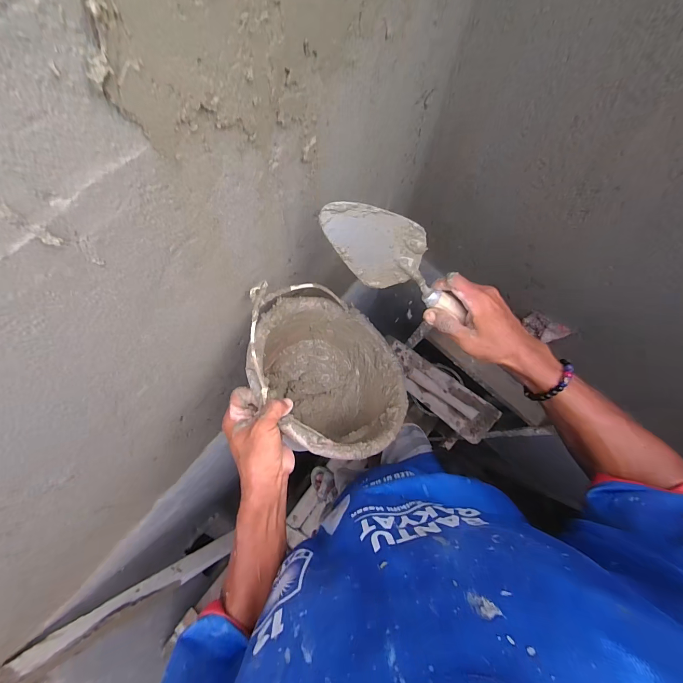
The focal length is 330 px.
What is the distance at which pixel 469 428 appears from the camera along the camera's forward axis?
3.721 ft

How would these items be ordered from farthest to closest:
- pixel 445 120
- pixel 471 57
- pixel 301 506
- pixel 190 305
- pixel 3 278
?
pixel 301 506 > pixel 445 120 > pixel 471 57 > pixel 190 305 > pixel 3 278

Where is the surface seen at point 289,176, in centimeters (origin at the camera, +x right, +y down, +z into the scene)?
(-5.3, -16.9, 33.4)

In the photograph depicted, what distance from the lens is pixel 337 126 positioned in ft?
1.114

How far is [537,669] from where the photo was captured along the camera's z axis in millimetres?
170

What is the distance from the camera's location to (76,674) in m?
0.813

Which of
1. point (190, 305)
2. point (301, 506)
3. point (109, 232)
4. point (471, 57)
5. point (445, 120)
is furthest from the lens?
point (301, 506)

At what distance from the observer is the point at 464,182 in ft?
1.872

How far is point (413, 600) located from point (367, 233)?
0.333 meters

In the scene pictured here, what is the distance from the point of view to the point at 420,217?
0.712m

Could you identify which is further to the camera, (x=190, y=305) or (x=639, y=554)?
(x=190, y=305)

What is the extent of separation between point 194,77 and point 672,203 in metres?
0.499

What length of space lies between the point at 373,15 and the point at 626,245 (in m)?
0.432

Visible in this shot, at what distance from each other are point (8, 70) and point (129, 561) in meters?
1.357

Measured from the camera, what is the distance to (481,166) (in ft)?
1.712

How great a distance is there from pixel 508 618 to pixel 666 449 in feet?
0.910

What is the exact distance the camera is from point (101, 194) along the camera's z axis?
198 millimetres

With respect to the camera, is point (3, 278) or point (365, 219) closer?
point (3, 278)

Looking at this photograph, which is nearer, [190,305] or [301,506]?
[190,305]

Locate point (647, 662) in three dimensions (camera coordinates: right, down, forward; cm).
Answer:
(15.7, 16.5, 16.8)

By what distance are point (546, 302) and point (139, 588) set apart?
1.355 metres

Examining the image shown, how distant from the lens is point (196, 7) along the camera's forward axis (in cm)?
16.7

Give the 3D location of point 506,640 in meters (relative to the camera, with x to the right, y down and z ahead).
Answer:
(0.094, 0.170, 0.185)
